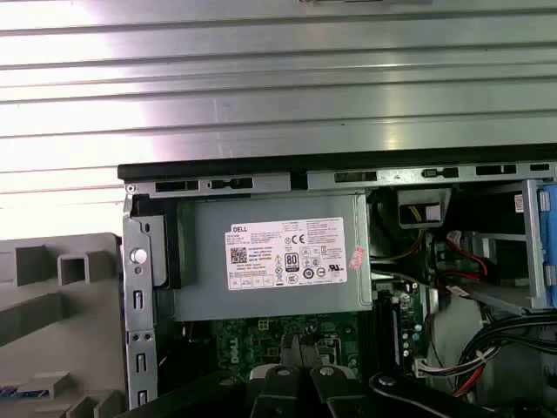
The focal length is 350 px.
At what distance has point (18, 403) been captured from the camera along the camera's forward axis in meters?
0.36

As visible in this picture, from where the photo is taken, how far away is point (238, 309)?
8.76 inches

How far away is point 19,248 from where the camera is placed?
1.097ft

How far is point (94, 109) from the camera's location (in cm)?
38.1

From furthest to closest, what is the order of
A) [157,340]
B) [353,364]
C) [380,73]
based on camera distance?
[380,73] > [353,364] > [157,340]

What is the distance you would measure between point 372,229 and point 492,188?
0.13 metres

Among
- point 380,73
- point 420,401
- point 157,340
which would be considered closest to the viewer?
point 420,401

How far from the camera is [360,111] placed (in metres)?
0.39

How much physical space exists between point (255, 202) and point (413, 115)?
259 millimetres

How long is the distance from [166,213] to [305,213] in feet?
0.28

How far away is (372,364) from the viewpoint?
14.17 inches

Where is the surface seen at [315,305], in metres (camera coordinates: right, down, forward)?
(0.025, 0.059, 0.223)

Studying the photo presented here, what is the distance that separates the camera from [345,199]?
225 millimetres

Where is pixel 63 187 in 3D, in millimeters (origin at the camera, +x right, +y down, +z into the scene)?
(-236, -29, 378)

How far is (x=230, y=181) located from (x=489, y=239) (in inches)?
9.61

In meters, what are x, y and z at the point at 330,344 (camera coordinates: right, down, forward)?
(0.056, 0.137, 0.361)

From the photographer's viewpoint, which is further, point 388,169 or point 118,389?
point 118,389

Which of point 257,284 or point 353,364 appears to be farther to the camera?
point 353,364

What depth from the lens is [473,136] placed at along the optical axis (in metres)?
0.39

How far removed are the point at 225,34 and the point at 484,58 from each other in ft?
0.97

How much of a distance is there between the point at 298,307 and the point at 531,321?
0.22 meters

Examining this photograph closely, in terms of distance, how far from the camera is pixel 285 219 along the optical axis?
0.22 meters

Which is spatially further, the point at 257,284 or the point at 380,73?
the point at 380,73
